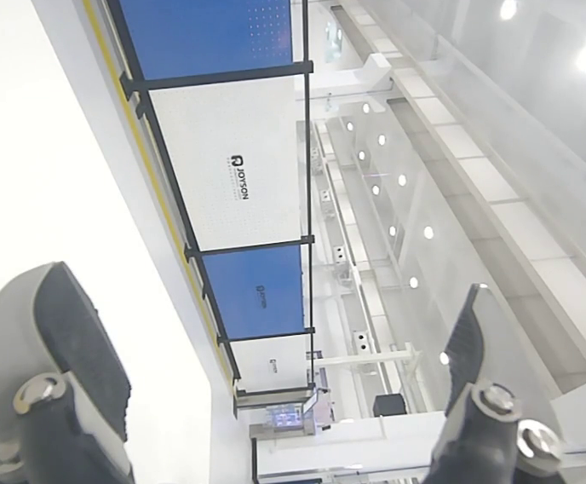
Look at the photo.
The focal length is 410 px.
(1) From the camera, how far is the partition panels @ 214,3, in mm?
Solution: About 1566 millimeters
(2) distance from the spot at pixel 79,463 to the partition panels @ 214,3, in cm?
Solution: About 180.9 centimeters
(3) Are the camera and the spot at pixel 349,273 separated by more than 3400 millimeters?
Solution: Yes
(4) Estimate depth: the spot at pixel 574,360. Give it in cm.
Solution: About 298.6 centimeters
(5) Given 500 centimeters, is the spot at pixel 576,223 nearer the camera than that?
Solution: Yes
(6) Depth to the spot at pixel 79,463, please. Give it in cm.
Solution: About 6.7 centimeters
